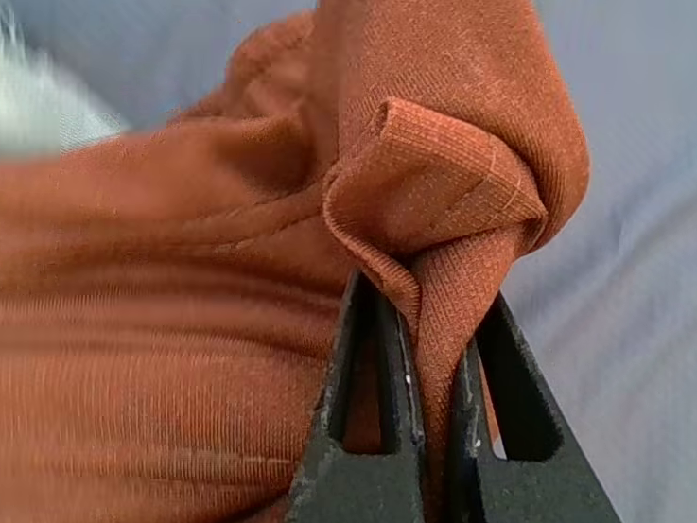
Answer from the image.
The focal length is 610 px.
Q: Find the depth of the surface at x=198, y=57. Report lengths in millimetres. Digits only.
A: 269
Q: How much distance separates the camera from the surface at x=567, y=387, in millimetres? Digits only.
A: 258
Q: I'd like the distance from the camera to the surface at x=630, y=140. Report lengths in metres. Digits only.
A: 0.288
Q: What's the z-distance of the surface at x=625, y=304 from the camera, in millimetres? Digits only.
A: 271
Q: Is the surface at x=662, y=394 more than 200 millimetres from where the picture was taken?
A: yes
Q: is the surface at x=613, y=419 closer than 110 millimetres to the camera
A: no
